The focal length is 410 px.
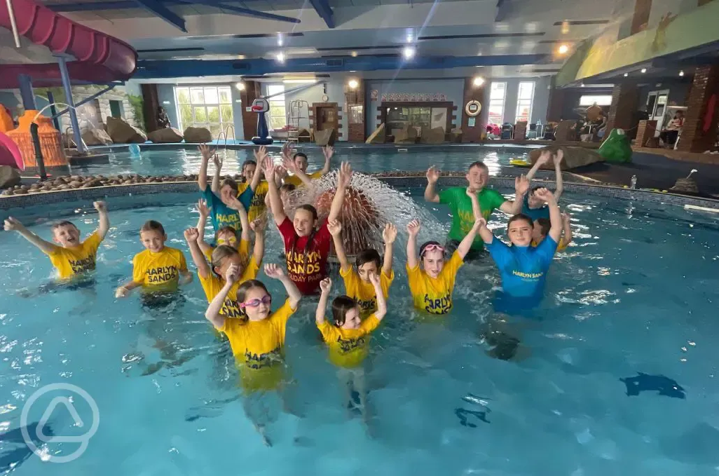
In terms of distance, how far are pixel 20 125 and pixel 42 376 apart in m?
11.6

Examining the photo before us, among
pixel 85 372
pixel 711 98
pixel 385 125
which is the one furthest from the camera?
pixel 385 125

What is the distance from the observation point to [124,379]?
321 cm

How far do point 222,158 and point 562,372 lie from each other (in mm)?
16365

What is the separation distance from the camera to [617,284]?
484 centimetres

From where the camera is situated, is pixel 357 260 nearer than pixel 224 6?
Yes

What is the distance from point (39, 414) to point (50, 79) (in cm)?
1446

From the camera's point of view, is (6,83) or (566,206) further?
(6,83)

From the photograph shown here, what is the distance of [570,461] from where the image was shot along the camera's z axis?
253 cm

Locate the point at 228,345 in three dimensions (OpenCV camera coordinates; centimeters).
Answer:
(-113, 93, 356)

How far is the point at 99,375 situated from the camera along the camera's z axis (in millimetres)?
3259

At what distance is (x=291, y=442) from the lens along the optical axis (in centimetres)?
269

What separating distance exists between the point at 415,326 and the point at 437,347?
11.3 inches

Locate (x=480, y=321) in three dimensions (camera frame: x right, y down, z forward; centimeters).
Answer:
(116, 80, 395)

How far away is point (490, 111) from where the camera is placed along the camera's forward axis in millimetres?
28133

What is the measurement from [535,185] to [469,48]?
31.8 feet

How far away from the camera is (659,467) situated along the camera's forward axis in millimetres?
2477

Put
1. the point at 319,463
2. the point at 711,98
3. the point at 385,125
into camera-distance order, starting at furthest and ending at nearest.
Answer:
the point at 385,125, the point at 711,98, the point at 319,463

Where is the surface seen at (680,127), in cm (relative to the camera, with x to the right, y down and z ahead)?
(1112, -382, 1435)

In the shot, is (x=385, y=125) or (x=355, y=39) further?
(x=385, y=125)

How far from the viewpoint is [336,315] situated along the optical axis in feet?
9.64

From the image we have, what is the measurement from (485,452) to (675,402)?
4.96 feet

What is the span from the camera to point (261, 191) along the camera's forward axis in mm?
5516
